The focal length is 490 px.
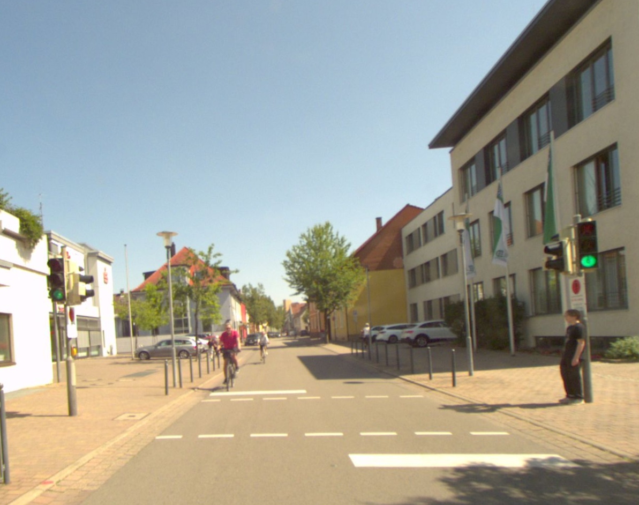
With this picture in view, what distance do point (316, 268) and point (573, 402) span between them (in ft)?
121

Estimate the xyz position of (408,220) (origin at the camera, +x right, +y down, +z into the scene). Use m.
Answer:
(8.16, -2.89, 52.07)

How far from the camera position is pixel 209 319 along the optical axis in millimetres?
47893

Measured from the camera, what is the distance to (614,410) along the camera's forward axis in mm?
9065

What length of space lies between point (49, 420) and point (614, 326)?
17.1 m

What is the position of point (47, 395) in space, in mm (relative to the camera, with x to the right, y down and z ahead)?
(-7787, 3974, 12367)

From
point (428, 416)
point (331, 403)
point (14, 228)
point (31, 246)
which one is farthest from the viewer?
point (31, 246)

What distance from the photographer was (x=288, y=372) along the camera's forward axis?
62.5 ft

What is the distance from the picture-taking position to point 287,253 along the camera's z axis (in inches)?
1882

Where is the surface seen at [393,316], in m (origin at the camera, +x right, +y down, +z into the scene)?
(6.93, 6.59, 50.54)

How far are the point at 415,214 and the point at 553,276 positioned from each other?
43132 mm

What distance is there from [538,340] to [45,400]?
1947 centimetres

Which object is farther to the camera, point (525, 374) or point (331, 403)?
point (525, 374)

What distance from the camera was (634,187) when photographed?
16.8 meters

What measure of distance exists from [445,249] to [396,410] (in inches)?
1243

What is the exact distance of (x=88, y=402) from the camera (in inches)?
428

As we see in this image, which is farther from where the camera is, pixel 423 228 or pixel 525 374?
pixel 423 228

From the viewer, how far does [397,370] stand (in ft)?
57.2

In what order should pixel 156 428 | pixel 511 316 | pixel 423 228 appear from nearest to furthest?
pixel 156 428 < pixel 511 316 < pixel 423 228

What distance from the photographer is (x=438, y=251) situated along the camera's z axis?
41.6 m

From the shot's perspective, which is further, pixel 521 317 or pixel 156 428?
pixel 521 317

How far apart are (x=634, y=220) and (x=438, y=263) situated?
25.3 m

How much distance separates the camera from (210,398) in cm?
1193
